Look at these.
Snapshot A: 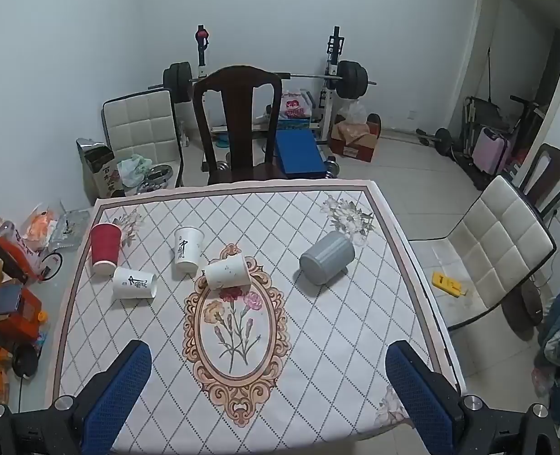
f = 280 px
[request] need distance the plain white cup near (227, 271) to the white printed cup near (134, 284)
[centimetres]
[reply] Approx. 20.6 cm.
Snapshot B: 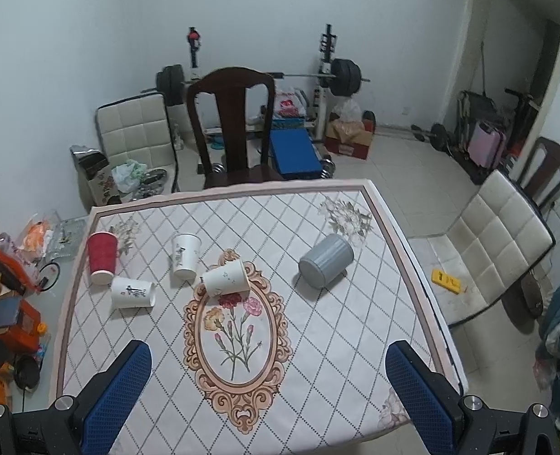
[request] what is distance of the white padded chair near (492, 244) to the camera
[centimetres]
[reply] Approx. 89.9 cm.
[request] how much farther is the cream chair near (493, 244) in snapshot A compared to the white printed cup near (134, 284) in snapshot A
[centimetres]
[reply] Approx. 37.5 cm.
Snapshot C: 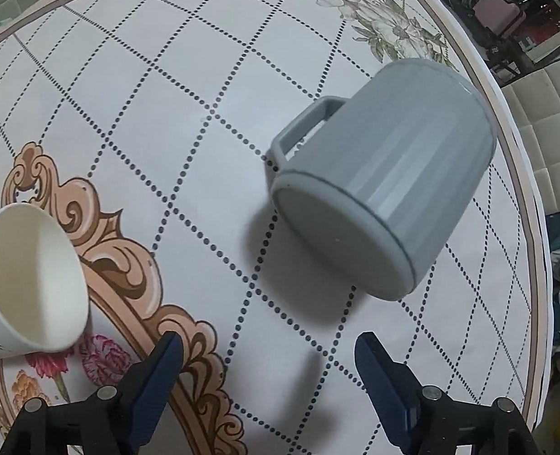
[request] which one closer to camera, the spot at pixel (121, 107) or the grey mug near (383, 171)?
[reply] The grey mug near (383, 171).
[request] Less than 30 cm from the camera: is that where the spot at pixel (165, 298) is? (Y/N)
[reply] Y.
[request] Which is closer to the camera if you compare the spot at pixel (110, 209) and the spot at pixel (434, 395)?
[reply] The spot at pixel (434, 395).
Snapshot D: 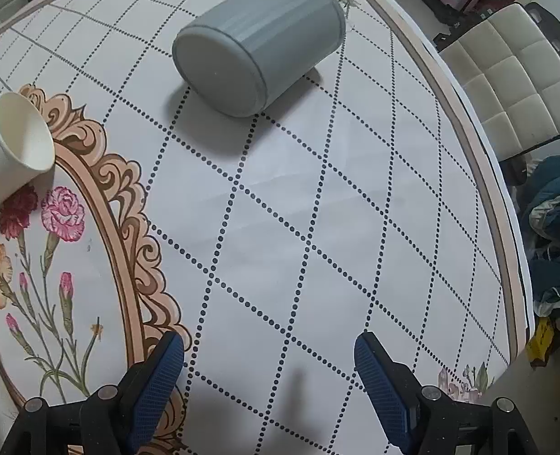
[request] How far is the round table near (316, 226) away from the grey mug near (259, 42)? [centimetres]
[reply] Approx. 12.5 cm.
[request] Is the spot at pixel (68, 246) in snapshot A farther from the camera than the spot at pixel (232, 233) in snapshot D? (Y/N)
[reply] Y.
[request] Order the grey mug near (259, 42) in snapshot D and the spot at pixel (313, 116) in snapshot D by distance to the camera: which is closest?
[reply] The grey mug near (259, 42) in snapshot D.
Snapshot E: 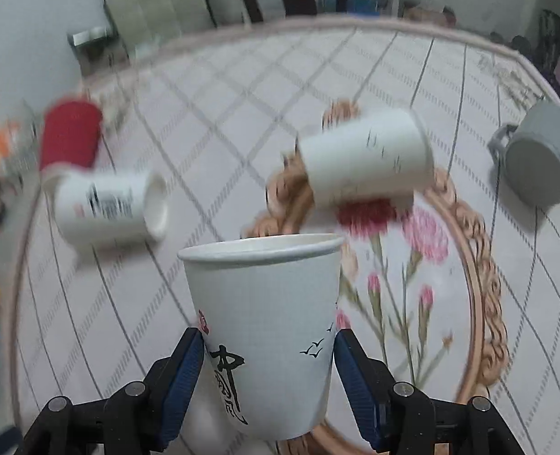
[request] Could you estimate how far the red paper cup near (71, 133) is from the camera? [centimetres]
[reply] Approx. 24.6 cm.
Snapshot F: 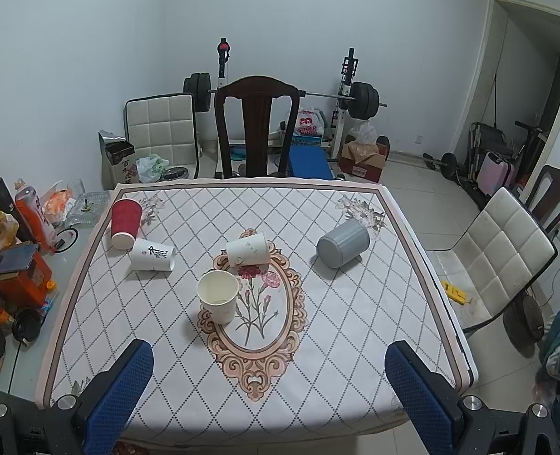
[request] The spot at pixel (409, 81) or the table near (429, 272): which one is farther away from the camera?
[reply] The spot at pixel (409, 81).
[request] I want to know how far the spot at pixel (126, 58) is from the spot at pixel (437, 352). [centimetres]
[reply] Approx. 187.5 cm.
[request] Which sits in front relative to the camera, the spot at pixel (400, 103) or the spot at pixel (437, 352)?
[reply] The spot at pixel (437, 352).
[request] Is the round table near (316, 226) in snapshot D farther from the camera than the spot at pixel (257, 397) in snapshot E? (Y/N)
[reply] Y.
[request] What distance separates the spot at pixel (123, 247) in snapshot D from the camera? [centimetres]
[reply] Approx. 16.3 cm.
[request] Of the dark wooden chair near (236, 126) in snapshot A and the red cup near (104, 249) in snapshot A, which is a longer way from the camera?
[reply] The dark wooden chair.
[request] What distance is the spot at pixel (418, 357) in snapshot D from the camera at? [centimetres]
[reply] Approx. 19.3 cm.
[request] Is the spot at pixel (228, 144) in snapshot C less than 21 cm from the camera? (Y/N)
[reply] Y.
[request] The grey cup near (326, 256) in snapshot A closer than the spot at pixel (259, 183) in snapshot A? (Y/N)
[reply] Y.
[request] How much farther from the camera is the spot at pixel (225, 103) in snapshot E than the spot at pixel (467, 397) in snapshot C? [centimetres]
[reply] 13.0 cm.
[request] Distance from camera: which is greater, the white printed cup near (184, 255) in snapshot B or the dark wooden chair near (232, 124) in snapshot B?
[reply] The dark wooden chair.
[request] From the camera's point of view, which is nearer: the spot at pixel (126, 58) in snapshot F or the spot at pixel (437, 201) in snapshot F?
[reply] The spot at pixel (126, 58) in snapshot F.
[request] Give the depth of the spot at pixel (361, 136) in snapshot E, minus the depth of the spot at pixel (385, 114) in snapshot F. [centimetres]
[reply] -236.5 cm.
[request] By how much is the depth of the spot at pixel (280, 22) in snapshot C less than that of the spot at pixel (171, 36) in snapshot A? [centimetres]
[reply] 151.7 cm.
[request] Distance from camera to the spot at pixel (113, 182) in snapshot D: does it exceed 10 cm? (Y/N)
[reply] Y.
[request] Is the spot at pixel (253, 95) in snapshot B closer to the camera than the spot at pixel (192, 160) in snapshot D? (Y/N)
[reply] N.
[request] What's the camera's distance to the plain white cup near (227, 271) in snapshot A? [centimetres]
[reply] Approx. 55.9 cm.
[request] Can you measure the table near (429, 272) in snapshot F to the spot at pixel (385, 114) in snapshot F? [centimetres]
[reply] Approx. 237.4 cm.
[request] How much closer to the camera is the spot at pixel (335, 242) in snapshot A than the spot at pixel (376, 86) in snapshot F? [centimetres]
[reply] 172.8 cm.
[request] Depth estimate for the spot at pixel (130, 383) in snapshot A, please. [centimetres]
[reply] Approx. 8.1 cm.
